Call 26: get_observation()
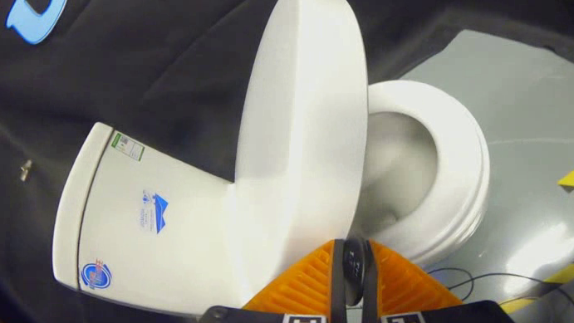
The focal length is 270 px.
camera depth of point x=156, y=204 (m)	0.41
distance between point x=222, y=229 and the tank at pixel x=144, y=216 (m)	0.14
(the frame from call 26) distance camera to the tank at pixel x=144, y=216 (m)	0.38
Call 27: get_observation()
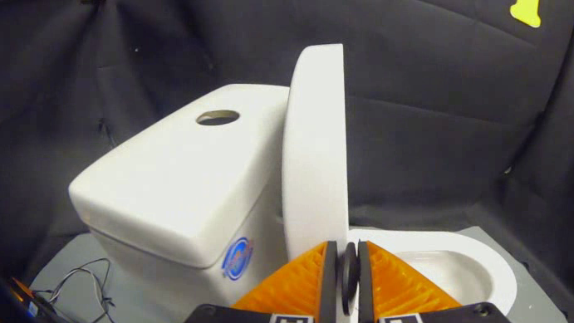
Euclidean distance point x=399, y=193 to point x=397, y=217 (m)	0.15
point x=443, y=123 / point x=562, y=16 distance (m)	0.78
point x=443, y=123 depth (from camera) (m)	0.80
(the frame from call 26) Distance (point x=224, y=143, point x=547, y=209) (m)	1.02
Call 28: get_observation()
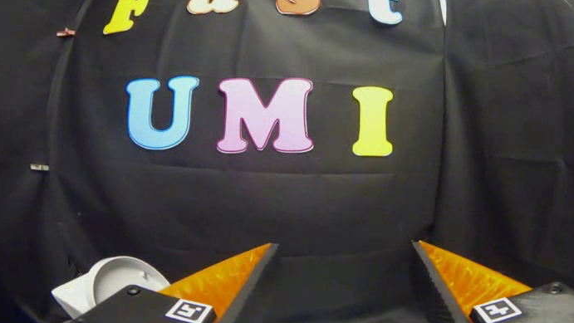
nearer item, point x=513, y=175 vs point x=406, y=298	point x=513, y=175
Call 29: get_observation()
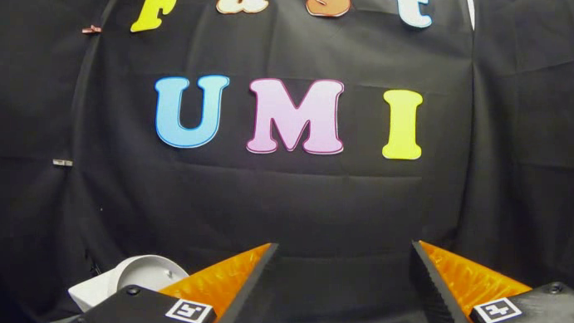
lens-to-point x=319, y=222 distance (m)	0.96
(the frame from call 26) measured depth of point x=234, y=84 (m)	0.83
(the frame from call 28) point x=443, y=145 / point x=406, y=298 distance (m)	0.81
